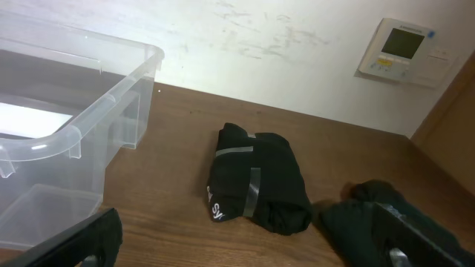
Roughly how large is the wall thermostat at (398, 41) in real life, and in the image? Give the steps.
Physical size ≈ 12.5 cm
Opposite edges: (389, 78), (404, 22)
Apparent size = sqrt((404 - 389)^2 + (78 - 22)^2) = 58 px
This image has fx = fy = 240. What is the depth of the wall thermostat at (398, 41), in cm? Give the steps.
Distance = focal length * physical size / apparent size = 240 * 12.5 / 58 = 51.7 cm
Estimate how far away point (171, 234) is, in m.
0.263
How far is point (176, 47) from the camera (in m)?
0.556
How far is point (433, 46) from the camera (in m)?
0.552
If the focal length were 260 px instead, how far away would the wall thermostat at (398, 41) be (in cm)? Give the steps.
Distance = focal length * physical size / apparent size = 260 * 12.5 / 58 = 56.0 cm
